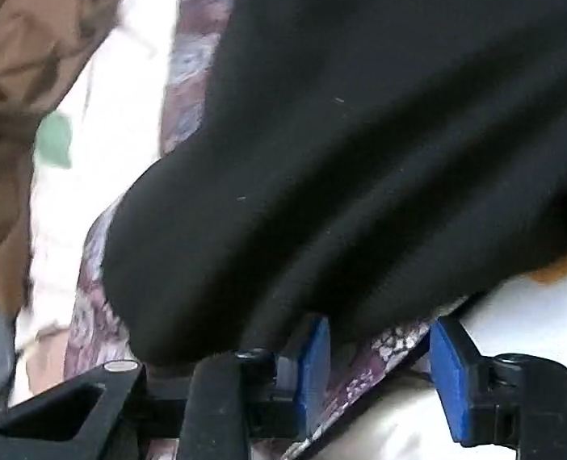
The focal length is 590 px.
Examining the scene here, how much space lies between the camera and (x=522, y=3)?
0.21 metres

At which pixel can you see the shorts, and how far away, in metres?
(558,3), 0.203 metres

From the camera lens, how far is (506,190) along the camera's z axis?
0.665ft

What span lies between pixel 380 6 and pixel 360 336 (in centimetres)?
14.8

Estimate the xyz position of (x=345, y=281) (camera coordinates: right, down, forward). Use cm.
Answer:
(2.4, 2.0, 23.4)

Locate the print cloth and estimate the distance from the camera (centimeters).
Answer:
[364,366], 22.9 centimeters

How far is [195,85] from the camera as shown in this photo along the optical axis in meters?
0.35

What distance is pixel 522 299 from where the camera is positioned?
205 millimetres

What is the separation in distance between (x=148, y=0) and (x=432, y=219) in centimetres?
28.8

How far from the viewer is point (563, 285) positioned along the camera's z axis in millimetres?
196

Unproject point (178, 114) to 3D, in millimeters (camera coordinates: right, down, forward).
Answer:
(-65, -69, 359)

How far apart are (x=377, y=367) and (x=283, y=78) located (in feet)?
0.49

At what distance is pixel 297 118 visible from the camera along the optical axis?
278 mm

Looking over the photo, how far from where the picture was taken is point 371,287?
0.763 ft

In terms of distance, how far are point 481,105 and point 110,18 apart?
309mm

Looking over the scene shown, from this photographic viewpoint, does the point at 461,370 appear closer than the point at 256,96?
Yes

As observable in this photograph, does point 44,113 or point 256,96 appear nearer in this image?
point 256,96

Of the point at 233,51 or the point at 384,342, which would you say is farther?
the point at 233,51

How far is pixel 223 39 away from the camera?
1.076ft
